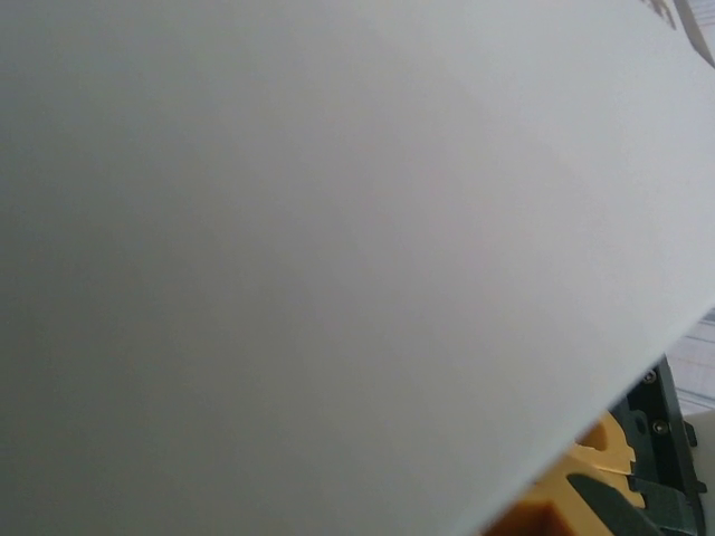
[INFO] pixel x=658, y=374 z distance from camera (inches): 5.1
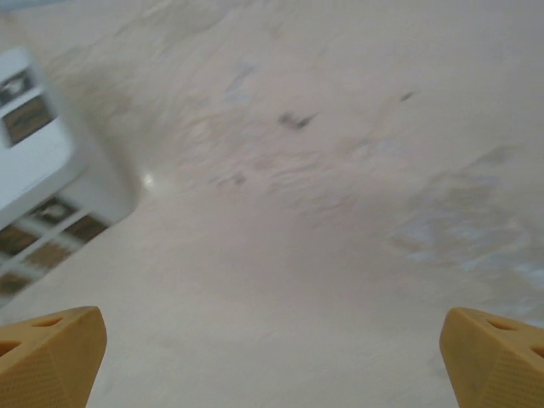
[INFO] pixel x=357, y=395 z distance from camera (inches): 8.0
